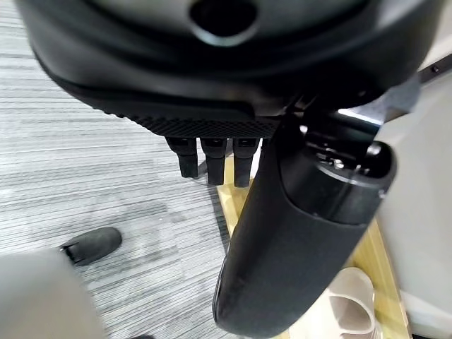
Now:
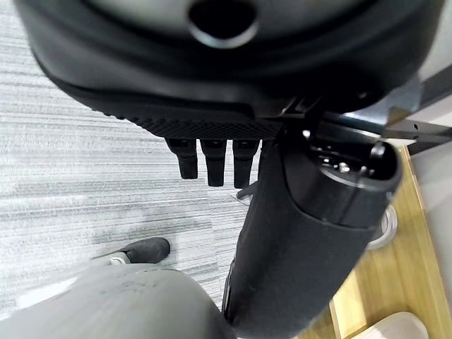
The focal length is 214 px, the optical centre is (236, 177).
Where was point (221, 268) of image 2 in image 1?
[181, 250]
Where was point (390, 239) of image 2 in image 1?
hidden
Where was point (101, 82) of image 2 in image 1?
on the gripper
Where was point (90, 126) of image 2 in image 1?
[2, 109]
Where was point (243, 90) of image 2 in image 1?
on the gripper
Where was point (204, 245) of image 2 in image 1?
[158, 229]
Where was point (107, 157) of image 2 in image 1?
[28, 144]
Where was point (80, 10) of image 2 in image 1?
on the gripper
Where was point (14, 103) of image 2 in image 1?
out of view
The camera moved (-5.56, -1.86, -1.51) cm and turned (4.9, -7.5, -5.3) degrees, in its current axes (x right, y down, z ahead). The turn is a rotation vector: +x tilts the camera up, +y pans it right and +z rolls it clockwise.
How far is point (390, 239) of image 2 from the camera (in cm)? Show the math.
Same point in image 1: hidden, so can't triangulate
Depth: about 42.0 cm
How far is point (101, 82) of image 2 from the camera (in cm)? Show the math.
Same point in image 1: it moves with the camera, so can't triangulate
Depth: about 4.8 cm
